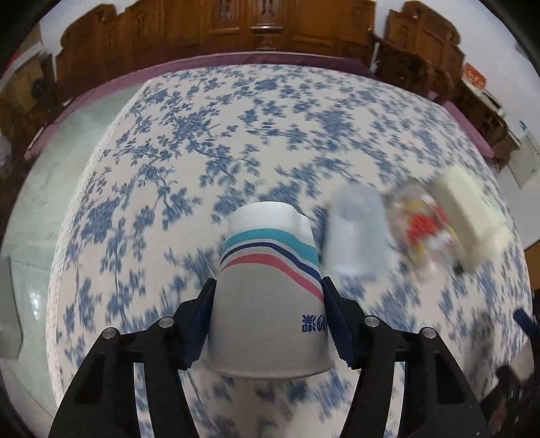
- narrower than 21 mm, the white paper cup?
- No
